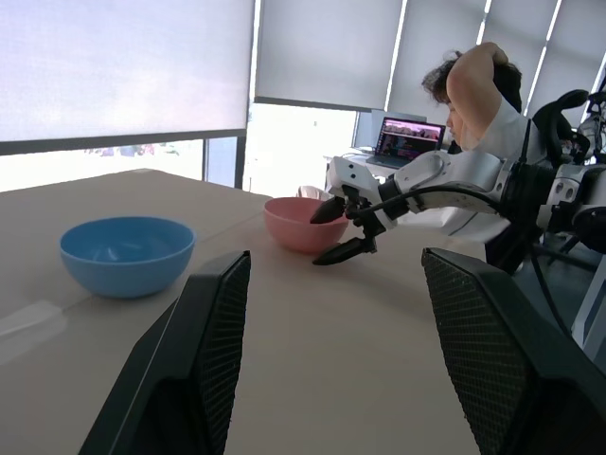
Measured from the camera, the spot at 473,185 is 15.5 in away.
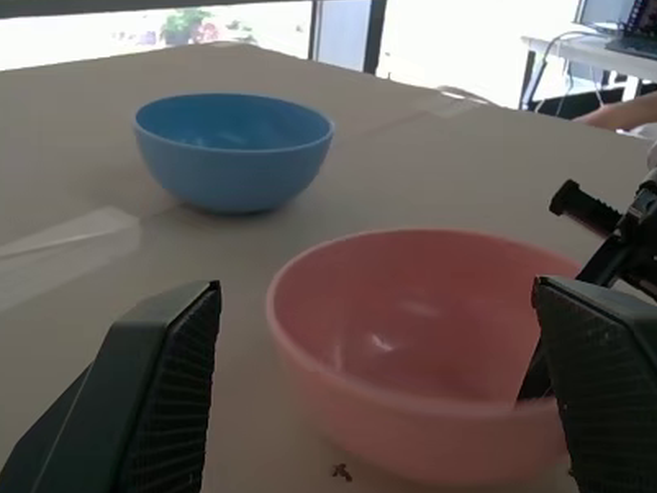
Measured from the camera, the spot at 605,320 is 3.2 in away.
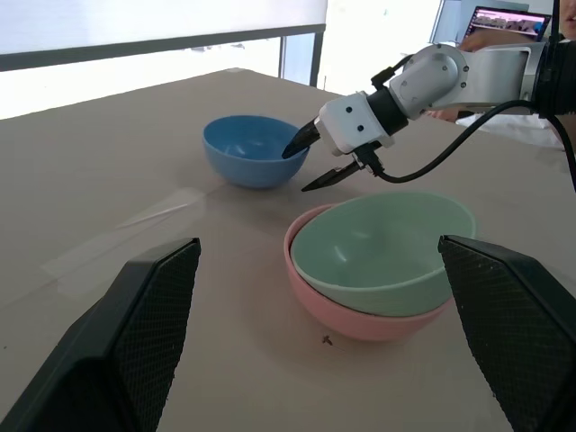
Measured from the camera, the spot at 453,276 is 3.8 in away.
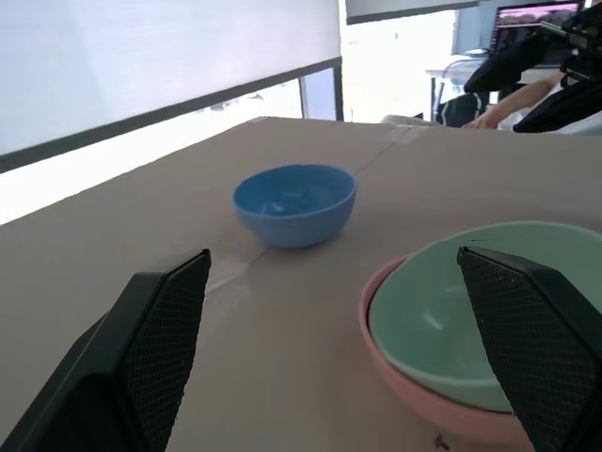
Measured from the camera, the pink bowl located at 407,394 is 7.7 in away.
